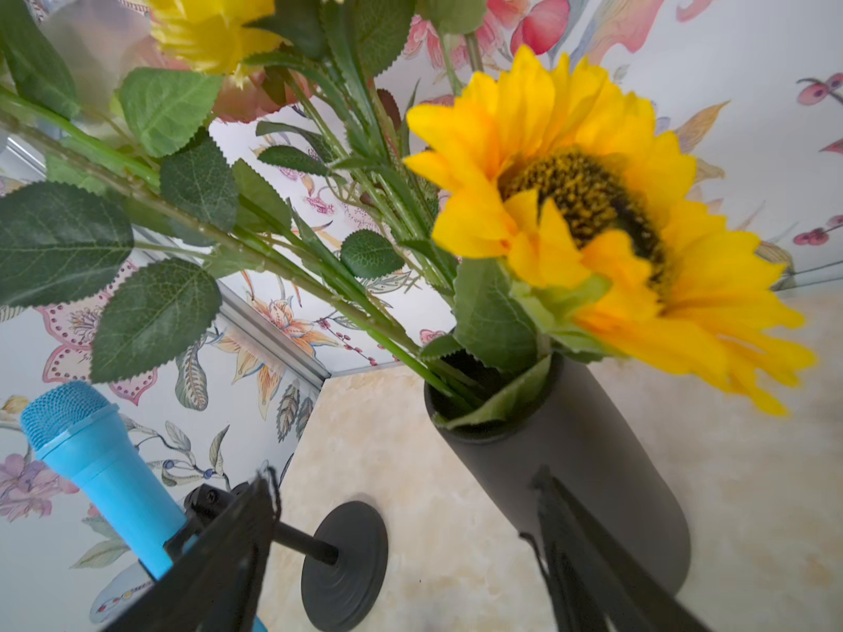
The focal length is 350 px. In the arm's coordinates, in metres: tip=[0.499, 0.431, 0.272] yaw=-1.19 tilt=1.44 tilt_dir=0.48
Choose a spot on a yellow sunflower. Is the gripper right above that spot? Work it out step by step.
Yellow sunflower: pixel (199, 31)
Where the gripper would land: below the image
Error right in the image ≈ 0.013 m
Error up in the image ≈ 0.067 m
Image right, in the arm's axes = (cos(yaw), sin(yaw)) = (cos(-1.19), sin(-1.19)) = (0.372, -0.928)
Image up, in the arm's axes = (-sin(yaw), cos(yaw)) = (0.928, 0.372)
Move = error right · image right + error up · image up = 0.013 · (0.372, -0.928) + 0.067 · (0.928, 0.372) = (0.067, 0.013) m
Goal = tip + move = (0.499, 0.431) + (0.067, 0.013) = (0.566, 0.444) m
Distance to move = √(0.067² + 0.013²) = 0.068 m
Lined up (within 0.02 m)? 0.068 ≥ 0.02, so no
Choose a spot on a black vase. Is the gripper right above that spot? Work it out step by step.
Black vase: pixel (571, 433)
Where the gripper would land: below the image
Error right in the image ≈ 0.039 m
Error up in the image ≈ 0.038 m
Image right, in the arm's axes = (cos(yaw), sin(yaw)) = (cos(-1.19), sin(-1.19)) = (0.372, -0.928)
Image up, in the arm's axes = (-sin(yaw), cos(yaw)) = (0.928, 0.372)
Move = error right · image right + error up · image up = 0.039 · (0.372, -0.928) + 0.038 · (0.928, 0.372) = (0.050, -0.022) m
Goal = tip + move = (0.499, 0.431) + (0.050, -0.022) = (0.549, 0.409) m
Distance to move = √(0.050² + (-0.022)²) = 0.055 m
Lined up (within 0.02 m)? 0.055 ≥ 0.02, so no
